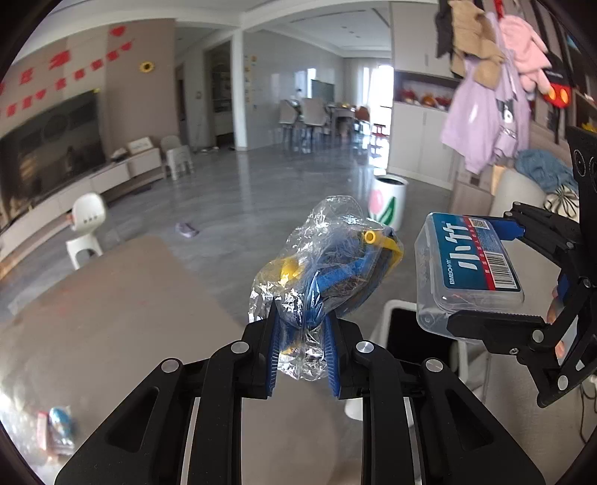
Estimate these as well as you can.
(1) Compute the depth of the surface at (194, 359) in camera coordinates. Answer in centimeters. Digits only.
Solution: 25.0
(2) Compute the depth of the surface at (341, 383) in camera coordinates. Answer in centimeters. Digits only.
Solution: 6.2
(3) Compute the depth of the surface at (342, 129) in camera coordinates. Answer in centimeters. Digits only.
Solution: 368.9
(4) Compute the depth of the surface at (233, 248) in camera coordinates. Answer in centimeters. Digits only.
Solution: 118.4
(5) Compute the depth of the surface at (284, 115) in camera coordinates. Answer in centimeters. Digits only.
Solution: 353.9
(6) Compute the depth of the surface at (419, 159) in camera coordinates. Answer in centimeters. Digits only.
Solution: 206.6
